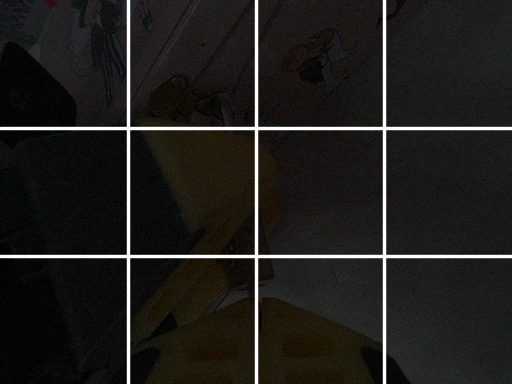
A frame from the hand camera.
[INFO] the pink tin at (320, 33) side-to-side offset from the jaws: 0.025 meters right.
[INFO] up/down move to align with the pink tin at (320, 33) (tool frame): 0.076 meters up.
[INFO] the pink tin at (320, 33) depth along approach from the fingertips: 0.070 meters.
